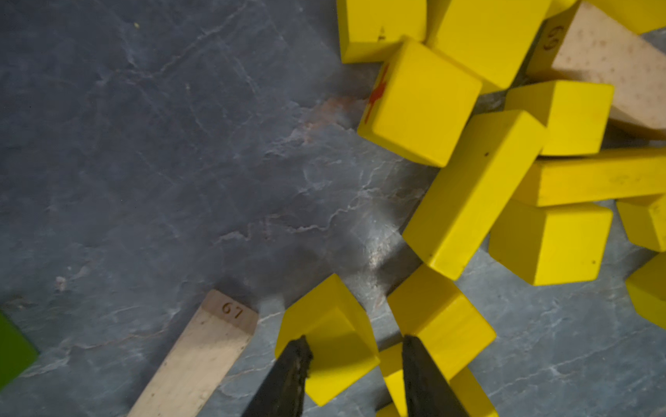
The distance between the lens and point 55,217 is 11 centimetres.
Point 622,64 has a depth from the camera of 10 centimetres.
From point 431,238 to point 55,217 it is 15 centimetres.
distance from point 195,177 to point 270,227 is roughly 4 centimetres
